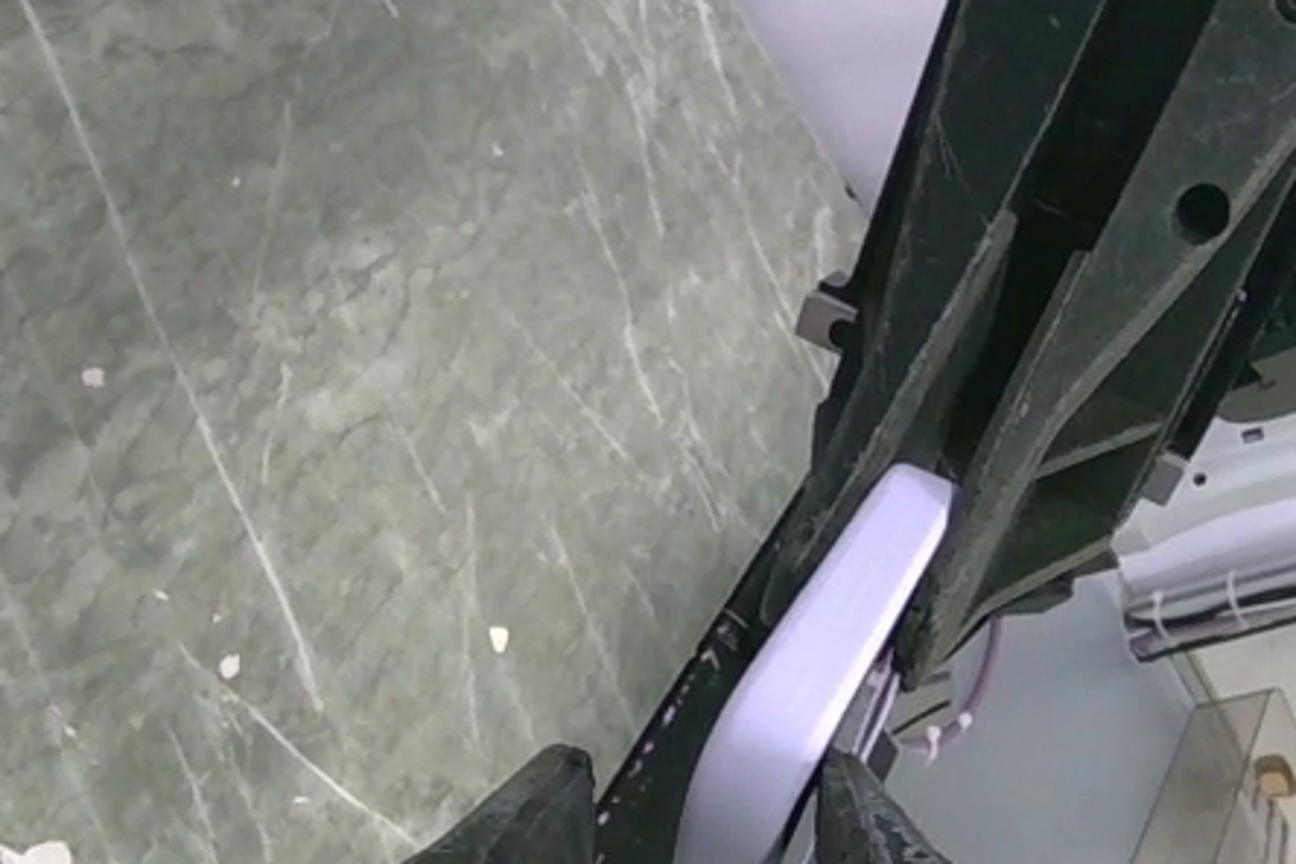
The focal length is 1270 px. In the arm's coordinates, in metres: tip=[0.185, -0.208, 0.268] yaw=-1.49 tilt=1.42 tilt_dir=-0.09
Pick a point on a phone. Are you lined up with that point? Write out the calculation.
Phone: at (804, 687)
Going straight down, the gripper lands at: (701, 771)
Gap right in the picture ~ -0.002 m
Gap up in the picture ~ 0.005 m
Picture right, in the arm's axes = (cos(yaw), sin(yaw)) = (cos(-1.49), sin(-1.49)) = (0.081, -0.997)
Picture up, in the arm's axes = (-sin(yaw), cos(yaw)) = (0.997, 0.081)
Move = gap right * picture right + gap up * picture up = -0.002 * (0.081, -0.997) + 0.005 * (0.997, 0.081) = (0.005, 0.002) m
Target = tip + move = (0.185, -0.208) + (0.005, 0.002) = (0.190, -0.206) m
Distance to move = sqrt(0.005**2 + 0.002**2) = 0.005 m
Lined up (within 0.02 m)? 0.005 < 0.02, so yes
